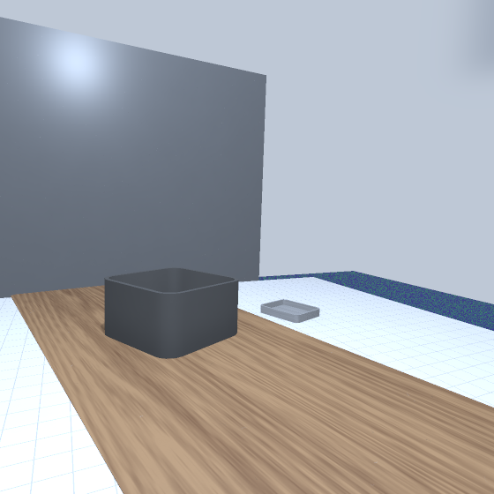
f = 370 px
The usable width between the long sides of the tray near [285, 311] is 51 millimeters.
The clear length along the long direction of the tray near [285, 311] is 63 millimeters.
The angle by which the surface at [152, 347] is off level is 90 degrees.
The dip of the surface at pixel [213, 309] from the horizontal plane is 90 degrees.
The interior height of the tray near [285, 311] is 8 millimeters.
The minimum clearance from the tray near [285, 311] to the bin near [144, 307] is 79 millimeters.
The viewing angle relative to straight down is 84 degrees.
